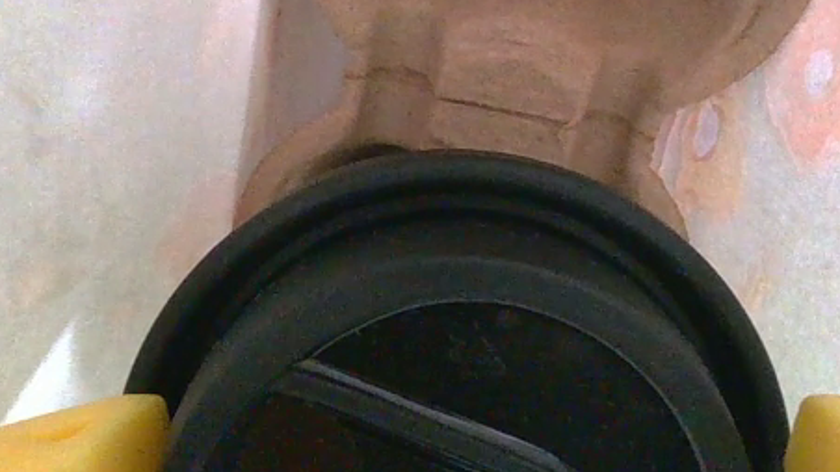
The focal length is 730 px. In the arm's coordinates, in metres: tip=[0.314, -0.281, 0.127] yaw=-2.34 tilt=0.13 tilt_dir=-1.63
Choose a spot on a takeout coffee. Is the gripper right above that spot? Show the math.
Takeout coffee: at (443, 324)
Where the gripper would land: (479, 428)
Error right in the image ≈ -0.003 m
Error up in the image ≈ 0.016 m
Image right, in the arm's axes = (cos(yaw), sin(yaw)) = (cos(-2.34), sin(-2.34)) = (-0.696, -0.718)
Image up, in the arm's axes = (-sin(yaw), cos(yaw)) = (0.718, -0.696)
Move = error right × image right + error up × image up = -0.003 × (-0.696, -0.718) + 0.016 × (0.718, -0.696) = (0.014, -0.009) m
Goal = tip + move = (0.314, -0.281) + (0.014, -0.009) = (0.328, -0.290) m
Distance to move = √(0.014² + (-0.009)²) = 0.017 m
Lined up (within 0.02 m)? 0.017 < 0.02, so yes
